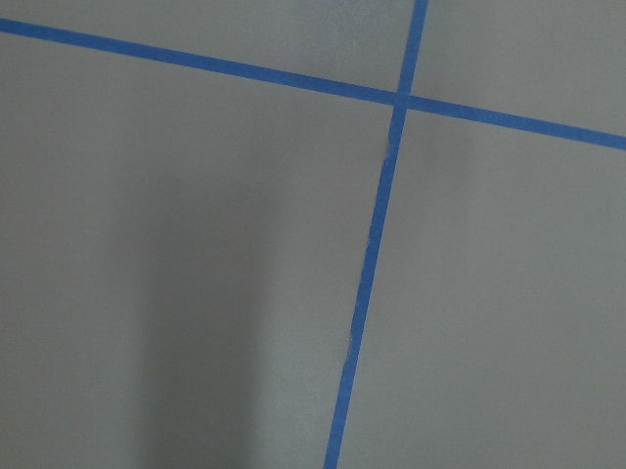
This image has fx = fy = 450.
Q1. What depth does the camera see point column 234, row 117 at?
Options: 634 millimetres | 1187 millimetres | 339 millimetres | 181 millimetres
A1. 339 millimetres

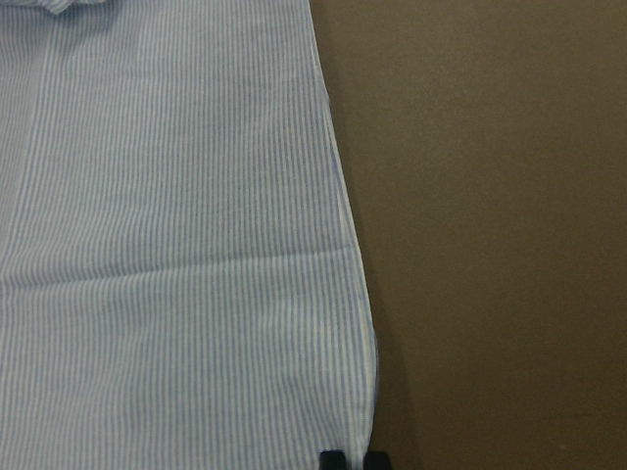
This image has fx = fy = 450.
Q2. What depth does the camera see point column 144, row 387 at?
Options: 325 millimetres | 176 millimetres
A2. 176 millimetres

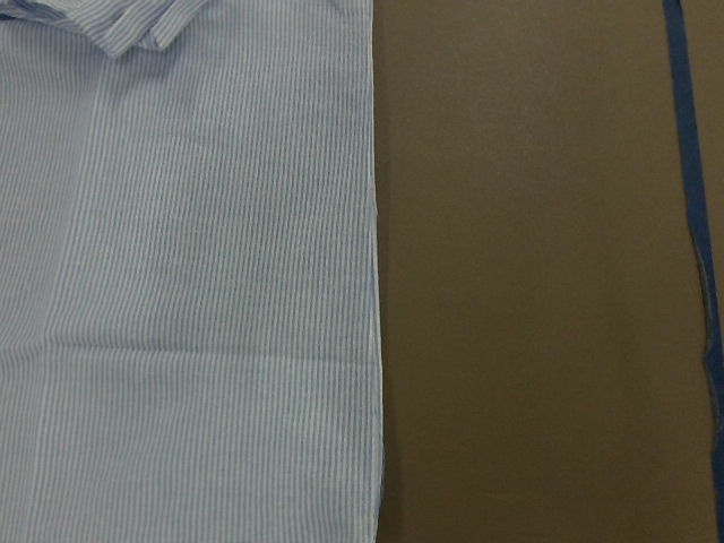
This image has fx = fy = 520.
Q3. What depth does the camera see point column 454, row 373 at?
Options: 479 millimetres | 238 millimetres | 965 millimetres
A3. 238 millimetres

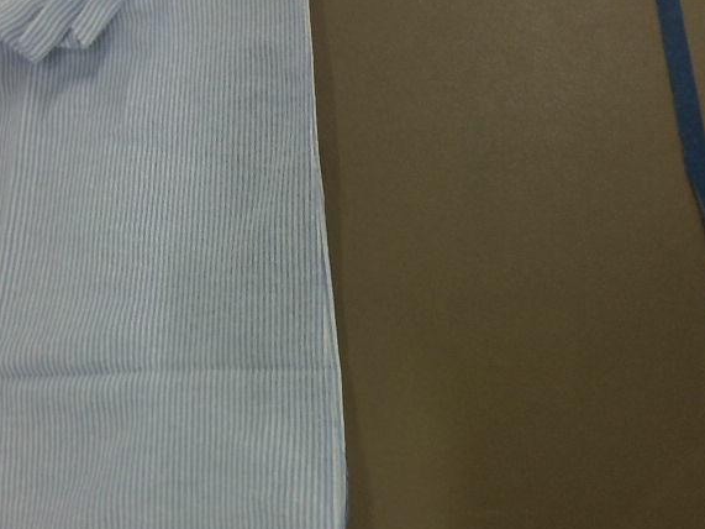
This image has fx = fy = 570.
Q4. What depth does the camera see point column 1, row 431 at?
Options: 249 millimetres | 502 millimetres
A4. 249 millimetres

